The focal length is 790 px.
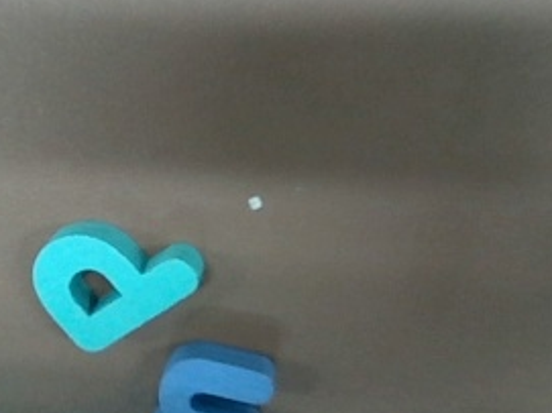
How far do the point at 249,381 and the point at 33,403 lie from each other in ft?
0.170

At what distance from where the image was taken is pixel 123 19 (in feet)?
0.486

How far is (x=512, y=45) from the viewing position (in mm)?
150

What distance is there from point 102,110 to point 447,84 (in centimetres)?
6.7

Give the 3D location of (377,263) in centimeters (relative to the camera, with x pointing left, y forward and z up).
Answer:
(-2.1, 16.6, -1.2)

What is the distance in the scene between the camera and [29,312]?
0.170 meters

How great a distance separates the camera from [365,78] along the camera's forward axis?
152mm

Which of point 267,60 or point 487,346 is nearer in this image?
point 267,60

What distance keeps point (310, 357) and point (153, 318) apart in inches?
1.40

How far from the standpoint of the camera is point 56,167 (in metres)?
0.158

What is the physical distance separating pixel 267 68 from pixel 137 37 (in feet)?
0.083

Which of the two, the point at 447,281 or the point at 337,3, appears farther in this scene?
the point at 447,281

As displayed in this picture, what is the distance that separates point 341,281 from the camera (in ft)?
0.551

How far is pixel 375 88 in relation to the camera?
0.153m

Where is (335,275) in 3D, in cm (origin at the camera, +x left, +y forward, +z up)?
(-1.2, 16.7, -1.5)

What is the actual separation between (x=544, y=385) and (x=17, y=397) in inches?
4.71

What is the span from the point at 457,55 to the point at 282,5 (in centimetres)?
3.4

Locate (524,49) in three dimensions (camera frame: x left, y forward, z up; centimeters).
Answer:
(-4.6, 15.1, 2.9)

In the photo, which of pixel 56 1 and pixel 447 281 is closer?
pixel 56 1

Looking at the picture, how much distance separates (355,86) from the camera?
153 mm

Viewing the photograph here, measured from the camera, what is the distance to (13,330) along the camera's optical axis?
172 millimetres
